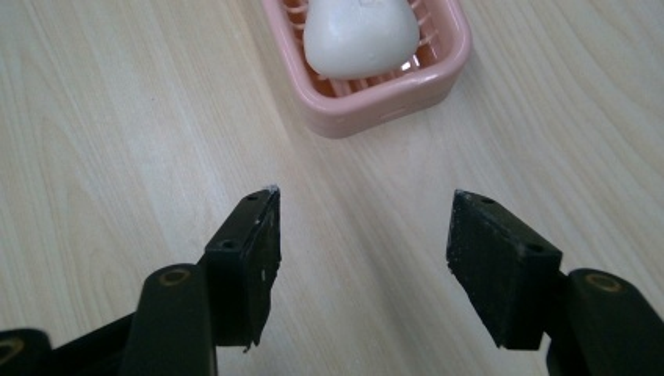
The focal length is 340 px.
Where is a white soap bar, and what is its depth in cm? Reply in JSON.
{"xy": [360, 32], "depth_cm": 13.8}
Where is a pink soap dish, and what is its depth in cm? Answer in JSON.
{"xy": [346, 105], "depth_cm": 14.9}
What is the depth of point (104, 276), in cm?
17.8
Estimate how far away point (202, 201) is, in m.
0.180
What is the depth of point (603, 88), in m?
0.178
